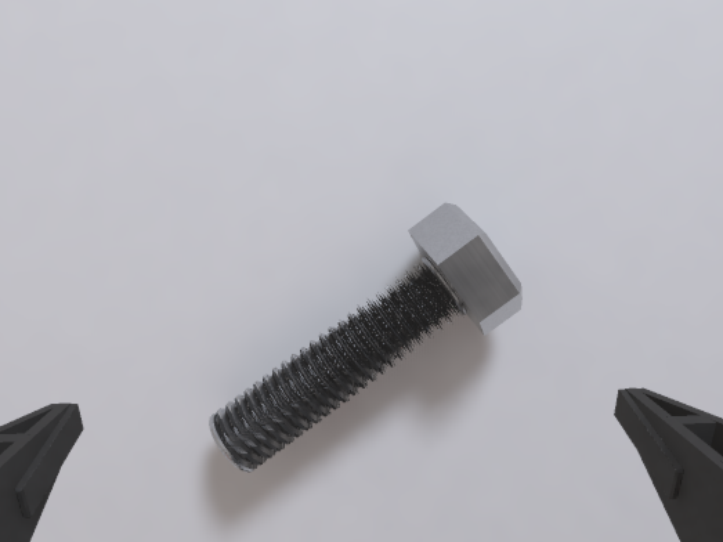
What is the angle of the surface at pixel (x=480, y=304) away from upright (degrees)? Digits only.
89
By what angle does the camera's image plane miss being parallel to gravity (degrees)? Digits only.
81
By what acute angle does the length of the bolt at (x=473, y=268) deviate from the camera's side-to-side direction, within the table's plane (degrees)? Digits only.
37
